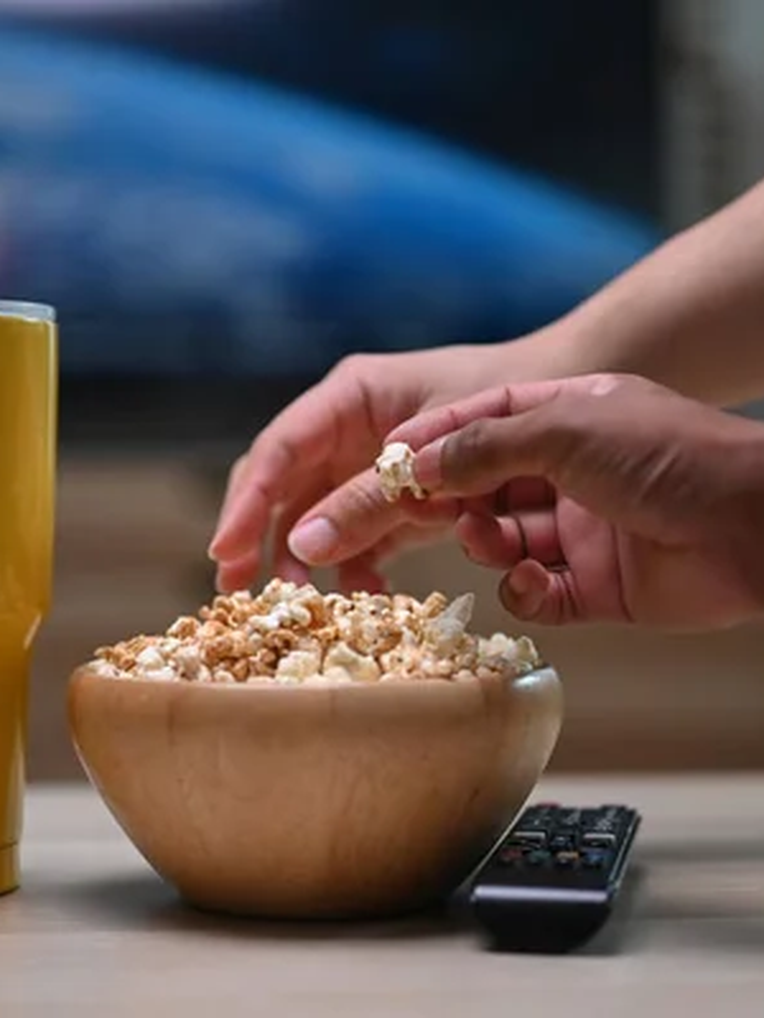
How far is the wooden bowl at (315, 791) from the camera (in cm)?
66.7
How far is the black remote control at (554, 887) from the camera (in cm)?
62.9
